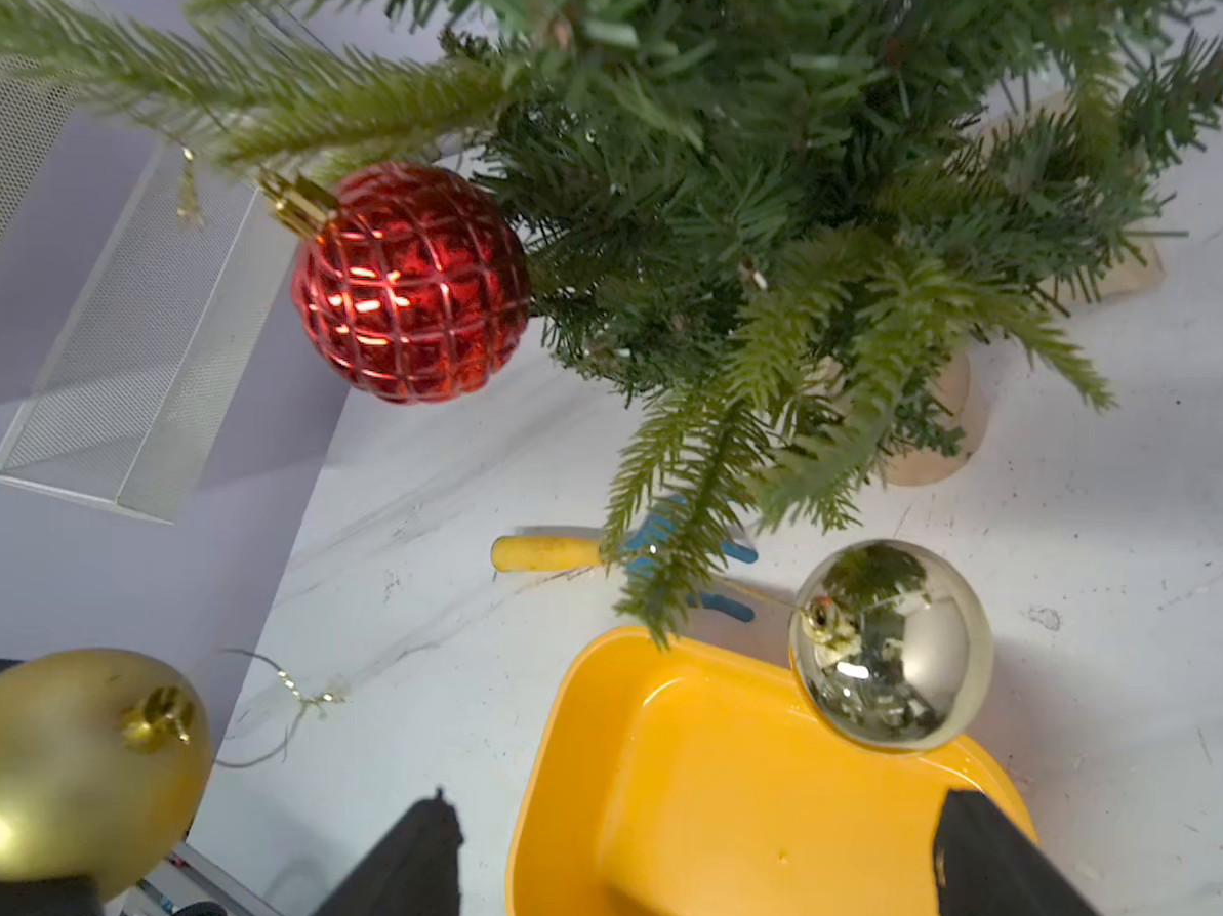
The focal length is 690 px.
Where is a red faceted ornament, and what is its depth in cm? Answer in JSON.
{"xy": [408, 282], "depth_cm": 16.1}
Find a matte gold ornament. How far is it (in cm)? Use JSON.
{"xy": [49, 778], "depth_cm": 15.8}
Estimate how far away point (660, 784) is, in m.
0.409
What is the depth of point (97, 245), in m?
0.594
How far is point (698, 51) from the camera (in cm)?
11.8
